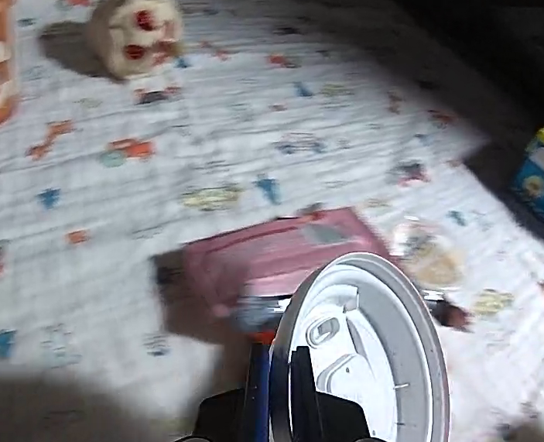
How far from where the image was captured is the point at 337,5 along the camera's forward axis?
0.694 meters

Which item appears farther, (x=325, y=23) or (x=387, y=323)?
(x=325, y=23)

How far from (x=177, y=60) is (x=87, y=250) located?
25.9 cm

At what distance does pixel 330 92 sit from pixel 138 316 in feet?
1.132

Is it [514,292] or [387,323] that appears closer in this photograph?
[387,323]

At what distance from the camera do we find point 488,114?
0.601 meters

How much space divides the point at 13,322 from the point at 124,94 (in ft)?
0.793

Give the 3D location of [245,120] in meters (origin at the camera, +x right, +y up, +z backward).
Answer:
(-0.024, 0.091, -0.426)

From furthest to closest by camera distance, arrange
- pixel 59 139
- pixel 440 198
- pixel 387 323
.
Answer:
pixel 440 198, pixel 59 139, pixel 387 323

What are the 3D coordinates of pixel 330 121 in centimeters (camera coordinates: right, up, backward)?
(5.8, 10.0, -46.6)

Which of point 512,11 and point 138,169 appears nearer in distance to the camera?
point 138,169

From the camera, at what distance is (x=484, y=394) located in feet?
0.947

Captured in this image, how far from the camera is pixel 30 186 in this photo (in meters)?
0.306

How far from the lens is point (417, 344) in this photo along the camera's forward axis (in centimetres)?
15.2

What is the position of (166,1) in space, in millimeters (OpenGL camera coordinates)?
(-95, 199, -393)

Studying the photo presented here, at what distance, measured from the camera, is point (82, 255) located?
0.281 meters

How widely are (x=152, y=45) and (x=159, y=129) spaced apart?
8.1 cm

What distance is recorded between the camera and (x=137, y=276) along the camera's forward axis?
284 mm

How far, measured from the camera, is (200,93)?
0.437 m

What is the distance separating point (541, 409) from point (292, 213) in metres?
0.240

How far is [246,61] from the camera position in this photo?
1.666ft

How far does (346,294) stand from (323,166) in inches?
10.84

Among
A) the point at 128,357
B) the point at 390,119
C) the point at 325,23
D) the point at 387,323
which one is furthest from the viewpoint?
the point at 325,23
